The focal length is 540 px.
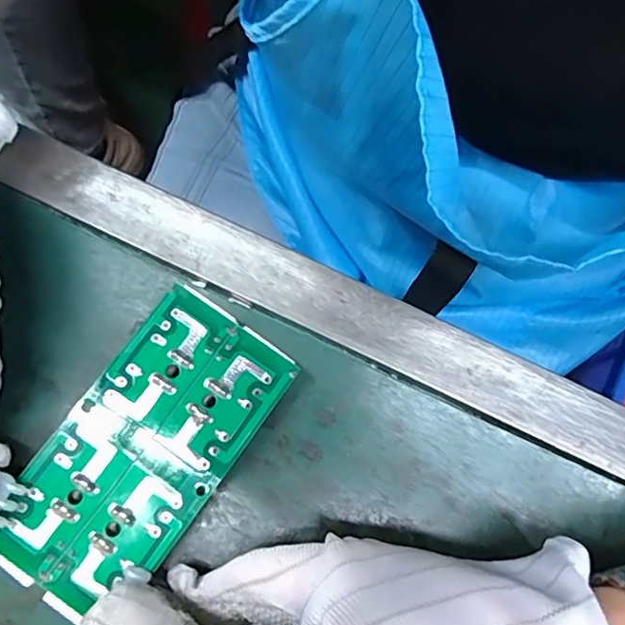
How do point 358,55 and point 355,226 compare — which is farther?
point 355,226

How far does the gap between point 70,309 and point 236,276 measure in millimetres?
62

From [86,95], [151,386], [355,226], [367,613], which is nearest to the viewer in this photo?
[367,613]

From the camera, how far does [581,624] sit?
0.12 meters

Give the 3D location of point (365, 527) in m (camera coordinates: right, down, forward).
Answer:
(0.018, 0.075, 0.183)

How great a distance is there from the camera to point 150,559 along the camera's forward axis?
16.7 cm

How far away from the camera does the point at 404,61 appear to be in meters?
0.20

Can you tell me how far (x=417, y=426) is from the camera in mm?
192

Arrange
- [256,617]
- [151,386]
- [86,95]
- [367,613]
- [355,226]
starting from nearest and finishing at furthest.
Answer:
[367,613] → [256,617] → [151,386] → [355,226] → [86,95]

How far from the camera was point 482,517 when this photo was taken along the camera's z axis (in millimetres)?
185

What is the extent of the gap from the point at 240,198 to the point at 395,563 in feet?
0.99

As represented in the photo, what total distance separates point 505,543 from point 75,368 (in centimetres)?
16.5

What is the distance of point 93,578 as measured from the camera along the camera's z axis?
0.17 m

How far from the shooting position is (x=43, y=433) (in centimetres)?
19.1

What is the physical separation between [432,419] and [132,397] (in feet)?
0.34

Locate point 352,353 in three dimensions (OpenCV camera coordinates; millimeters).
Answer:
(15, 16, 201)

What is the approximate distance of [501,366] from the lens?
193mm

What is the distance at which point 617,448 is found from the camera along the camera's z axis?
185mm

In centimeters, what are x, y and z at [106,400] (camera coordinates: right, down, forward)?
(-6.9, 3.0, 18.1)

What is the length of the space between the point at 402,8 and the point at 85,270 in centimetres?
14.0

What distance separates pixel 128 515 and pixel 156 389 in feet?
0.14

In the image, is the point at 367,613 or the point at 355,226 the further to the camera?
the point at 355,226

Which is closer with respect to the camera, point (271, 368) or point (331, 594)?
point (331, 594)
